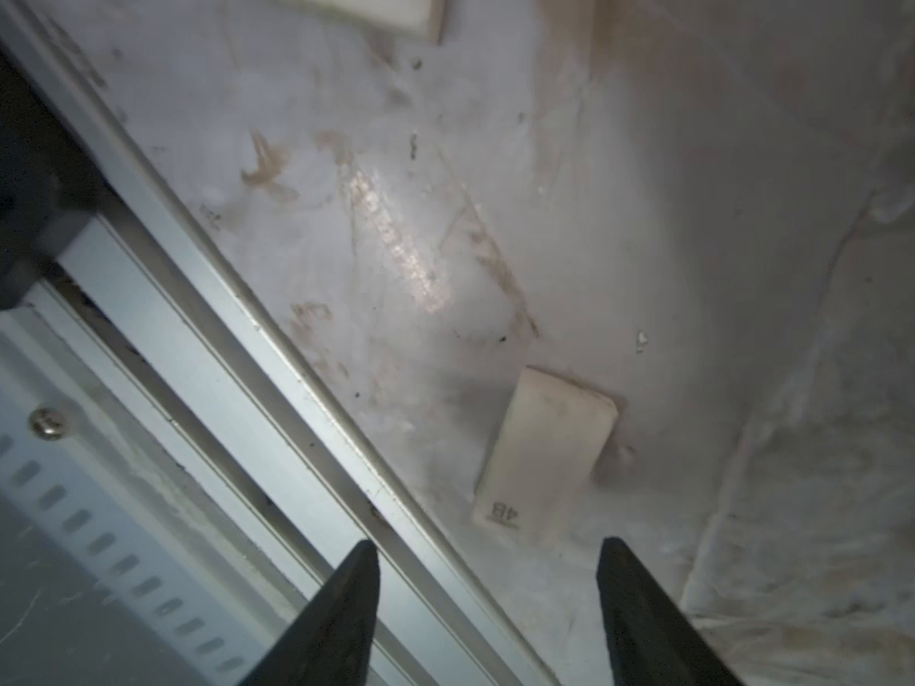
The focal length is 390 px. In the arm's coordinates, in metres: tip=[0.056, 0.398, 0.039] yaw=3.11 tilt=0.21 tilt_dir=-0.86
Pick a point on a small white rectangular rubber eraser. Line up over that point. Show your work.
Small white rectangular rubber eraser: at (546, 457)
Spot straight below the gripper: (498, 524)
Error right in the picture ≈ 0.012 m
Error up in the picture ≈ 0.021 m
Picture right, in the arm's axes = (cos(yaw), sin(yaw)) = (cos(3.11), sin(3.11)) = (-1.000, 0.032)
Picture up, in the arm's axes = (-sin(yaw), cos(yaw)) = (-0.032, -1.000)
Move = error right × picture right + error up × picture up = 0.012 × (-1.000, 0.032) + 0.021 × (-0.032, -1.000) = (-0.013, -0.021) m
Target = tip + move = (0.056, 0.398) + (-0.013, -0.021) = (0.043, 0.377) m
Distance to move = √((-0.013)² + (-0.021)²) = 0.025 m
Already lined up (within 0.02 m)? 0.025 ≥ 0.02, so no
